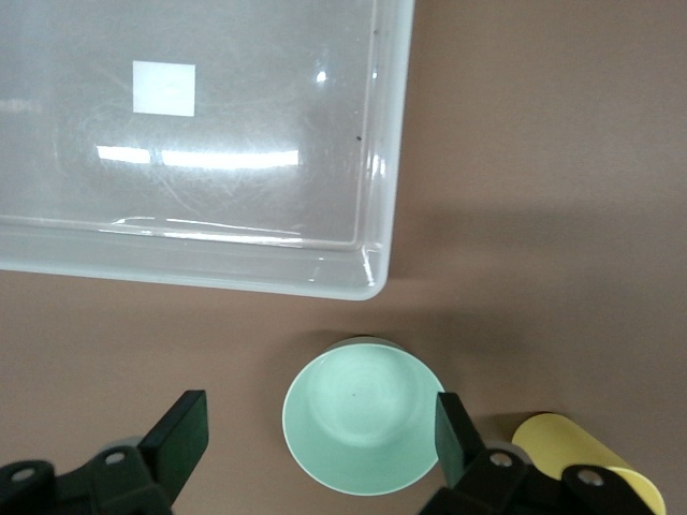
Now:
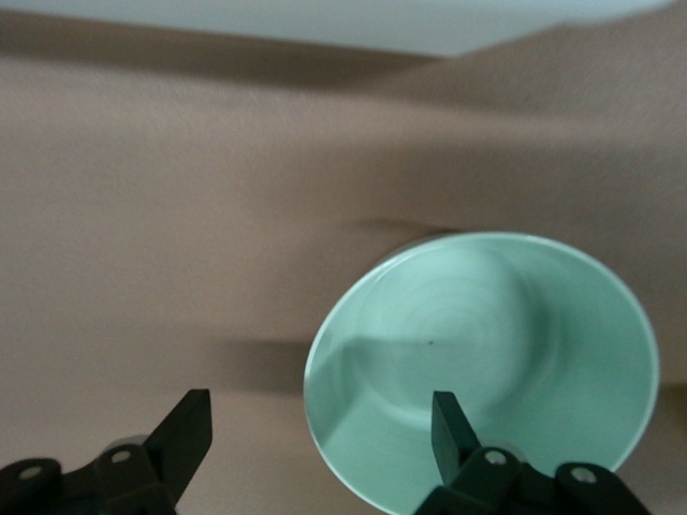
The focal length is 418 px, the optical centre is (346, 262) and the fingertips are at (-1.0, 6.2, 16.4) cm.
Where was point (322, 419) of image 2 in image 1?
[293, 437]
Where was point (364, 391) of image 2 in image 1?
[317, 422]
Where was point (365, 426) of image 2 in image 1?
[318, 442]
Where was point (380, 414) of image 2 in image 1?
[326, 435]
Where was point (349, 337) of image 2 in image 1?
[308, 391]
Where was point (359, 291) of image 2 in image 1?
[311, 367]
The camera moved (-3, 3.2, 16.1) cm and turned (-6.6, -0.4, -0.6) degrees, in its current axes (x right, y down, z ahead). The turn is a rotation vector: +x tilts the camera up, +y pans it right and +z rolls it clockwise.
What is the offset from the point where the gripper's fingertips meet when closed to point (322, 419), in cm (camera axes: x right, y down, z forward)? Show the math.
Same point in image 1: (293, 437)
Lens distortion: small
Without the rotation = (293, 437) rotated by (6.6, 0.4, 0.6) degrees = (297, 382)
Disparity in y = 382 − 419 = -37 px
Pixels from centre = 382 − 262 = 120 px
Depth = (focal length × move down − pixels from centre × move ahead) / disparity = (418 × 3.2 − 120 × 16.1) / (-37) = (1337.6 − 1932) / (-37) = -594.4 / (-37) = 16.1 cm
Right of the camera = (x − centre x) × depth / focal length = (322 − 346) × 16.1 / 418 = -0.9 cm
Down from the camera = (y − centre y) × depth / focal length = (419 − 262) × 16.1 / 418 = 6.0 cm
Offset = (right, down, depth) − fingertips = (-0.9, 6.0, 16.1) − (-1.0, 6.2, 16.4) = (0.1, -0.2, -0.3) cm
Between the fingers? yes
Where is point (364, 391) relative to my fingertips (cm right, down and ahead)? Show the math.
Same point in image 1: (317, 422)
Lens distortion: small
Without the rotation = (317, 422) rotated by (6.6, 0.4, 0.6) degrees = (320, 369)
Disparity in x = 320 − 364 = -44 px
Pixels from centre = 320 − 346 = -26 px
Depth = (focal length × move right − pixels from centre × move ahead) / disparity = (418 × (-3) − (-26) × 16.1) / (-44) = (-1254 − (-418.6)) / (-44) = -835.4 / (-44) = 19.0 cm
Right of the camera = (x − centre x) × depth / focal length = (364 − 346) × 19.0 / 418 = 0.8 cm
Down from the camera = (y − centre y) × depth / focal length = (391 − 262) × 19.0 / 418 = 5.9 cm
Offset = (right, down, depth) − fingertips = (0.8, 5.9, 19.0) − (-1.0, 6.2, 16.4) = (1.8, -0.3, 2.6) cm
Between the fingers? no
